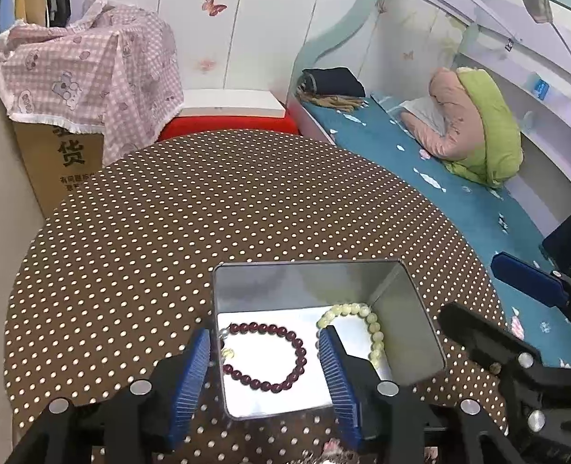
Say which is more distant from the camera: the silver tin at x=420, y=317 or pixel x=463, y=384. Pixel x=463, y=384 is further.
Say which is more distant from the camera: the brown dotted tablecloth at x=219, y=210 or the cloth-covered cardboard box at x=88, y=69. The cloth-covered cardboard box is further.
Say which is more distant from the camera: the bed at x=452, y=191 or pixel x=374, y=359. The bed at x=452, y=191 is further.
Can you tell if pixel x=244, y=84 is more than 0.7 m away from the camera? yep
